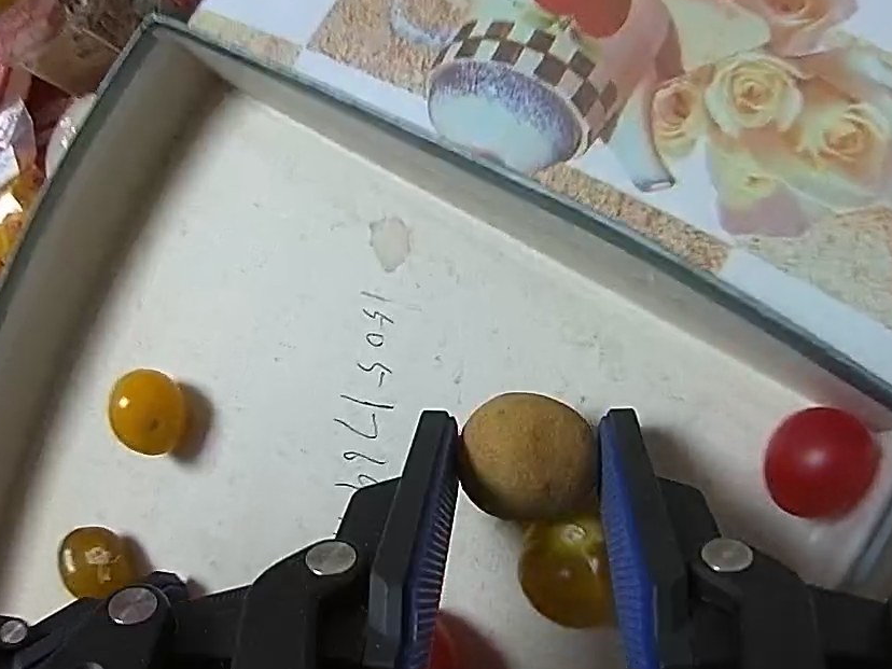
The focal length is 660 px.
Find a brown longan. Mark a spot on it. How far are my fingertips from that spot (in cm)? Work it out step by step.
Where the fingertips would meet: at (529, 448), depth ~ 12.9 cm
Brown longan: at (527, 456), depth ~ 11.3 cm
Ahead = object depth - fingertip depth = 11.3 - 12.9 = -1.6 cm
Right of the fingertips ~ 0.0 cm
Down from the fingertips ~ -0.3 cm
Distance = sqrt(ahead**2 + right**2 + down**2) = sqrt((-1.6)**2 + 0.0**2 + (-0.3)**2) = 1.6 cm
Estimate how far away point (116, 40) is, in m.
0.376
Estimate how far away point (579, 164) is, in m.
0.153
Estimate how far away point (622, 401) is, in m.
0.134
